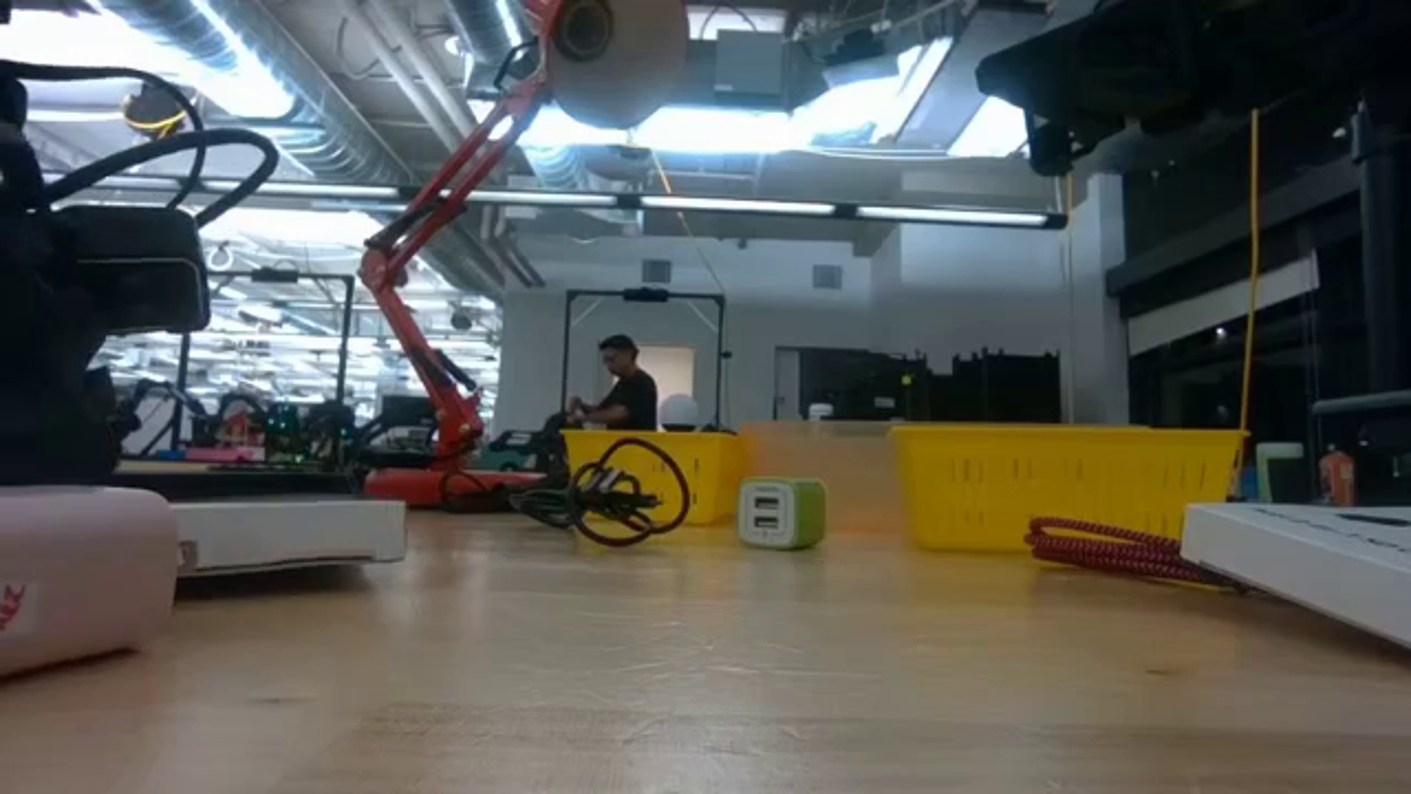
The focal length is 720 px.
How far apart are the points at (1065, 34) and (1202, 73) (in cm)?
5.5
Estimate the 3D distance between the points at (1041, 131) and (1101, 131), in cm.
7.5
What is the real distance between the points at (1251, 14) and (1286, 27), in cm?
3.4
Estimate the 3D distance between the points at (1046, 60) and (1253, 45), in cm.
8.3
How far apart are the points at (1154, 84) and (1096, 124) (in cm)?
3.3
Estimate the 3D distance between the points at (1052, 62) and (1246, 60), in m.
0.079
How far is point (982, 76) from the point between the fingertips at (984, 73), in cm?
0.2
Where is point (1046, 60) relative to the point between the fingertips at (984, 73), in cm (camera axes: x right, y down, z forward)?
2.3, -0.2, -0.8
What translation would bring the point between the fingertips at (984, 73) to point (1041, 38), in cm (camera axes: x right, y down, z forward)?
2.1, -1.1, -0.8
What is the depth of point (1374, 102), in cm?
34.3
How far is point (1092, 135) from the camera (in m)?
0.338
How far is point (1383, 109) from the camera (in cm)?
34.0
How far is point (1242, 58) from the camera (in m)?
0.297
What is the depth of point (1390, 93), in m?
0.336
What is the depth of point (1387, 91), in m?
0.337
